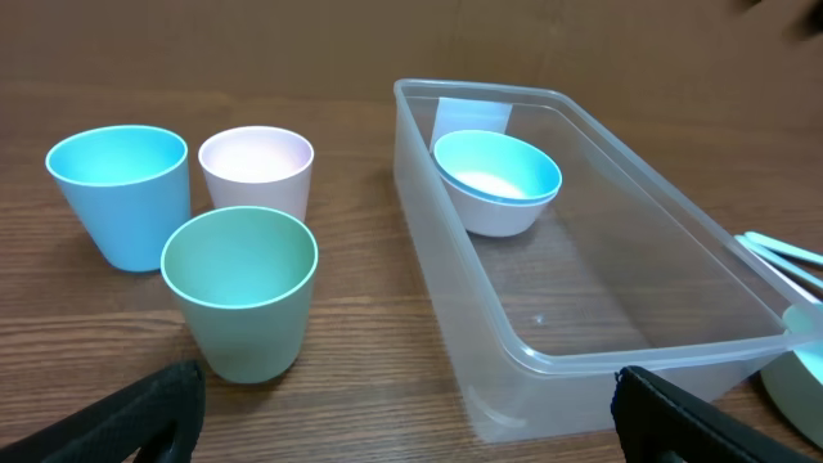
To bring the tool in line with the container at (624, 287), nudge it right.
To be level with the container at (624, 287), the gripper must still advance 22.4 cm.
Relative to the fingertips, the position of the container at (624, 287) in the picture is higher.
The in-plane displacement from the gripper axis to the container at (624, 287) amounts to 17.8 cm right and 12.4 cm down.
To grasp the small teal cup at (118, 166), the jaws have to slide left.
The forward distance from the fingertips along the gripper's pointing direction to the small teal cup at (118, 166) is 21.4 cm.
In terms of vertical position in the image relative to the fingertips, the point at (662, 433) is further down.
